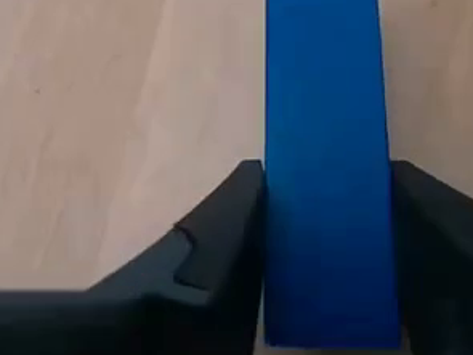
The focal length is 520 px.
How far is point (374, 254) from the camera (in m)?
0.09
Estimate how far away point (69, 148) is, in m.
0.12
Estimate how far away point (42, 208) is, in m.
0.11
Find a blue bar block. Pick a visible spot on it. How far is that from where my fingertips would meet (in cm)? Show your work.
Where the fingertips would meet: at (321, 196), depth ~ 11.0 cm
Blue bar block: at (331, 289), depth ~ 9.1 cm
Ahead = object depth - fingertip depth = 9.1 - 11.0 = -1.9 cm
Right of the fingertips ~ 0.0 cm
Down from the fingertips ~ 1.3 cm
Straight-line distance = sqrt(ahead**2 + right**2 + down**2) = sqrt((-1.9)**2 + 0.0**2 + 1.3**2) = 2.3 cm
